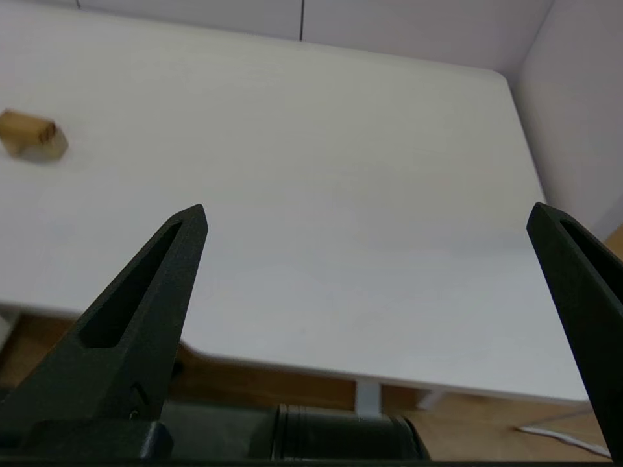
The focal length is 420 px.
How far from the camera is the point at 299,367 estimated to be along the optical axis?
399mm

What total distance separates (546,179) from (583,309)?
2.012ft

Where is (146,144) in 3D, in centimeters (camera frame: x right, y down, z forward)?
(-22.1, -11.9, 57.2)

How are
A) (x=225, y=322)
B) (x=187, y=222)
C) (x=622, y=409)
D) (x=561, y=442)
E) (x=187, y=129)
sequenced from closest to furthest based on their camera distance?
(x=622, y=409) → (x=187, y=222) → (x=225, y=322) → (x=187, y=129) → (x=561, y=442)

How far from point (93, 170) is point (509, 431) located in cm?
105.7

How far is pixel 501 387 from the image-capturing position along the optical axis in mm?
400

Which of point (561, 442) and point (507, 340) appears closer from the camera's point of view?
point (507, 340)

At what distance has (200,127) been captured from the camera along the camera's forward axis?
0.606 m

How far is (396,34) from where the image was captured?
0.742 metres

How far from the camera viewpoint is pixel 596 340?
0.288 feet

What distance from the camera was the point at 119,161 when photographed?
54.8 cm

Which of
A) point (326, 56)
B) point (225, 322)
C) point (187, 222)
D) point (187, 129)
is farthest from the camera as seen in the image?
point (326, 56)

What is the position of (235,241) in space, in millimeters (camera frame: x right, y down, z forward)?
(-87, 9, 483)

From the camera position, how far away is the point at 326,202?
53.5cm

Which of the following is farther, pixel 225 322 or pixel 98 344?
pixel 225 322

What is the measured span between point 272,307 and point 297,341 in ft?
0.147

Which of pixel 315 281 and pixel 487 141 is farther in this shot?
pixel 487 141

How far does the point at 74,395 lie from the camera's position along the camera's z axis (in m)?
0.068

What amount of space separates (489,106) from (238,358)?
0.600 metres

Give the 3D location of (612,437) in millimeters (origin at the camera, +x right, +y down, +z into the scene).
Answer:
(61, 42, 82)

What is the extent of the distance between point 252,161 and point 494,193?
1.107 feet

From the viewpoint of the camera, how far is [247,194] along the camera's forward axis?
53.0 centimetres

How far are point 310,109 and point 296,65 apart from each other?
0.419ft
